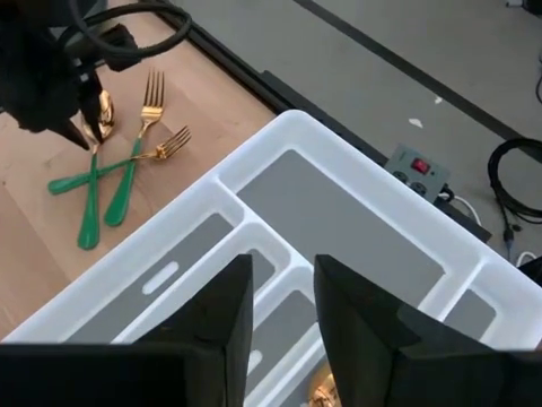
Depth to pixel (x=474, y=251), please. About 344 millimetres from the camera.
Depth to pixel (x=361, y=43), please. About 1771 millimetres from the camera.
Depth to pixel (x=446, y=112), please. About 1589 millimetres from the camera.
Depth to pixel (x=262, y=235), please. About 352 millimetres from the camera.
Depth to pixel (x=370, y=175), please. About 382 millimetres from the camera.
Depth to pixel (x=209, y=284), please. About 83 millimetres from the camera.
